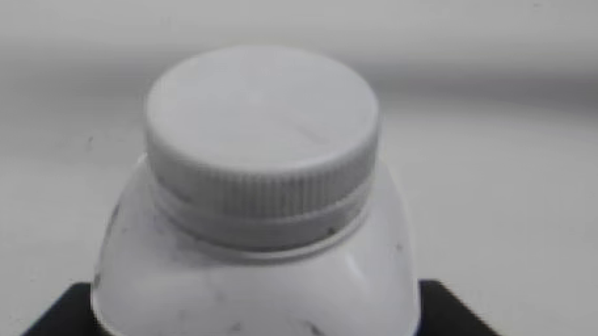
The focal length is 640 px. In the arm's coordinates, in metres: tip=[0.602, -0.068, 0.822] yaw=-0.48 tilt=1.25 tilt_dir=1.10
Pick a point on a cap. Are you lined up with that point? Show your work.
Cap: at (262, 143)
Where the gripper would land if lowered vertically: (252, 311)
Gap right in the picture ~ 0.002 m
Gap up in the picture ~ -0.001 m
Picture right, in the arm's axes = (cos(yaw), sin(yaw)) = (cos(-0.48), sin(-0.48)) = (0.887, -0.462)
Picture up, in the arm's axes = (-sin(yaw), cos(yaw)) = (0.462, 0.887)
Move = gap right * picture right + gap up * picture up = 0.002 * (0.887, -0.462) + (-0.001) * (0.462, 0.887) = (0.001, -0.002) m
Target = tip + move = (0.602, -0.068) + (0.001, -0.002) = (0.603, -0.070) m
Distance to move = sqrt(0.001**2 + (-0.002)**2) = 0.002 m
Lined up (within 0.02 m)? 0.002 < 0.02, so yes
